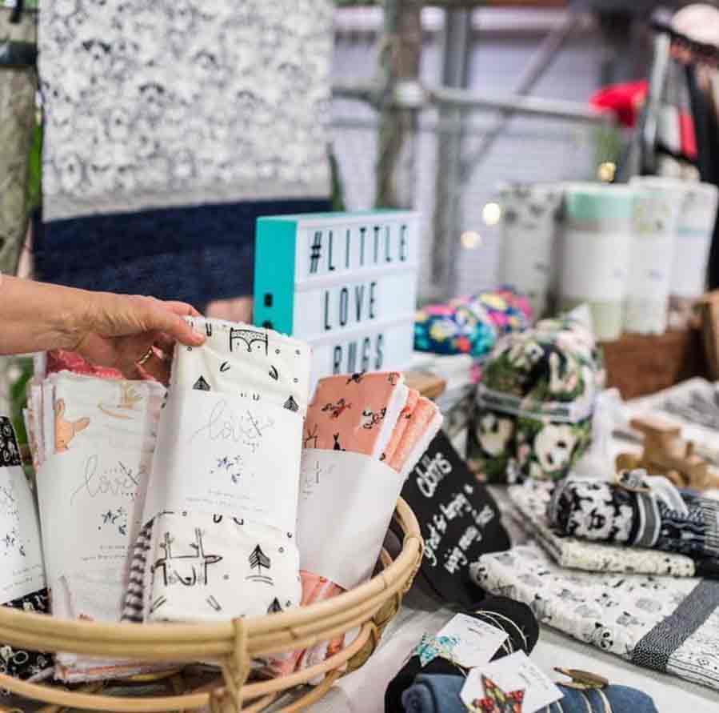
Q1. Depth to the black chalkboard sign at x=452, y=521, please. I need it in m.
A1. 1.47 meters

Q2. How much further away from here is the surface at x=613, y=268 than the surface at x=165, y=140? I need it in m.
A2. 0.31 meters

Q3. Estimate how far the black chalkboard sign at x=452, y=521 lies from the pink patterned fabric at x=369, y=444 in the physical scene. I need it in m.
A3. 0.26 meters

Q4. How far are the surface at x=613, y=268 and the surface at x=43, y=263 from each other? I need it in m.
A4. 0.96 meters

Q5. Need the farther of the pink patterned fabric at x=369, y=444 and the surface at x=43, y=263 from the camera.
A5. the surface at x=43, y=263

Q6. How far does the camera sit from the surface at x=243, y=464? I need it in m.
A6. 1.17 meters

